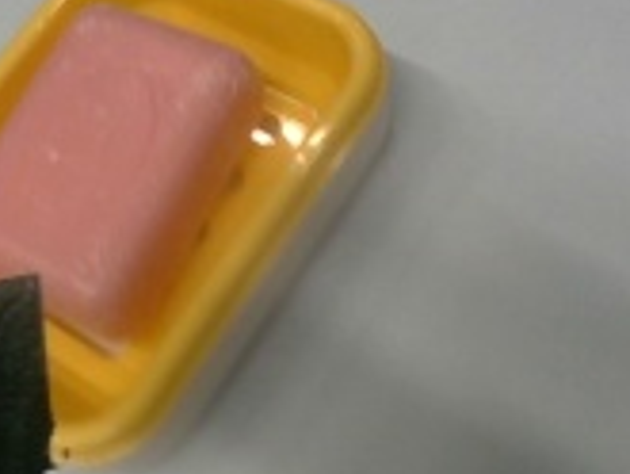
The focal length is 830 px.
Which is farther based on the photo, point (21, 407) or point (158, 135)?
point (158, 135)

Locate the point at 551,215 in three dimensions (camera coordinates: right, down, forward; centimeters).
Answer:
(6.2, -0.5, 22.1)

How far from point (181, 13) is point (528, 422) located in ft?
0.477

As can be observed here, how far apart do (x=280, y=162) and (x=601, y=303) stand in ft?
0.295

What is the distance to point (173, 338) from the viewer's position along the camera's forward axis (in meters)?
0.181

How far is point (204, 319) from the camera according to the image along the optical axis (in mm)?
183

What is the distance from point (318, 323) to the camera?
0.712ft

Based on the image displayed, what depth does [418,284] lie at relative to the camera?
218 mm

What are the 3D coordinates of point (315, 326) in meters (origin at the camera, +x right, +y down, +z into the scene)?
(0.000, 0.024, 0.217)

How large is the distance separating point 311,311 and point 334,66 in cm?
6.4

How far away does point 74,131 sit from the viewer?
7.84 inches

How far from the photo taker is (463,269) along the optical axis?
21.8 cm

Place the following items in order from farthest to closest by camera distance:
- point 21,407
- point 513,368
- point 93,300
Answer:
point 513,368 → point 93,300 → point 21,407

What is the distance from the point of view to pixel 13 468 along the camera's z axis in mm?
84

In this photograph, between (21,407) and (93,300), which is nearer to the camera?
(21,407)

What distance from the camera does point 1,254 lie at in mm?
191

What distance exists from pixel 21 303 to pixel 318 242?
5.49 inches

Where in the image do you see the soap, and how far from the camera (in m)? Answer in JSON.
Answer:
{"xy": [105, 173], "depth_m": 0.193}
